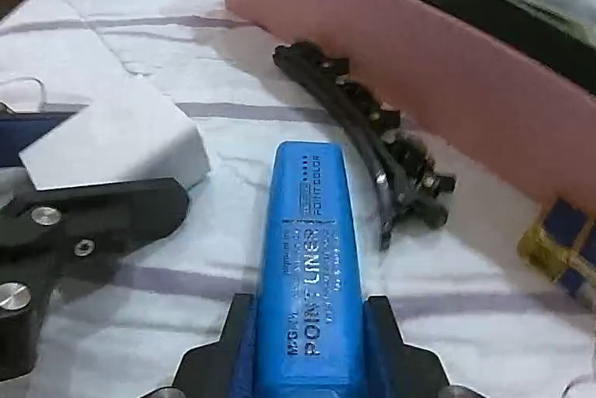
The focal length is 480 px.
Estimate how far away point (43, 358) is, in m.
0.113
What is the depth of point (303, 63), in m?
0.174
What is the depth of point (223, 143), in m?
0.160
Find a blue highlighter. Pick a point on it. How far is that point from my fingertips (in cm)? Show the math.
Where the fingertips would meet: pixel (311, 323), depth ≈ 12.9 cm
Blue highlighter: pixel (311, 320), depth ≈ 10.7 cm
Forward = object depth − fingertip depth = 10.7 − 12.9 = -2.2 cm
Right of the fingertips ≈ 0.0 cm
Down from the fingertips ≈ -0.7 cm
Total distance = √(forward² + right² + down²) = √((-2.2)² + 0.0² + (-0.7)²) = 2.3 cm
